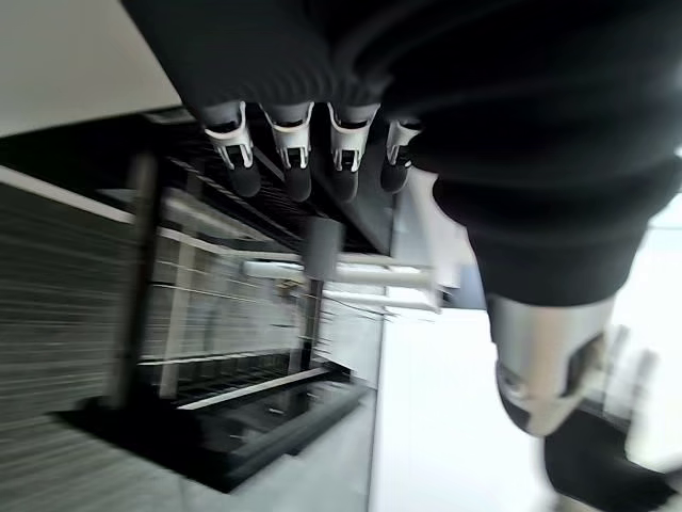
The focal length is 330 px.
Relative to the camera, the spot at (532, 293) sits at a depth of 0.115 m.
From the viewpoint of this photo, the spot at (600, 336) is 0.146 m away.
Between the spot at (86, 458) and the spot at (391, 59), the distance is 1.017 m.
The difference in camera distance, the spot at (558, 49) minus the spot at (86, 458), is -0.689 m.
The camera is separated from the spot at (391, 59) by 0.065 m.
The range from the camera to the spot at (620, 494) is 0.212 m.
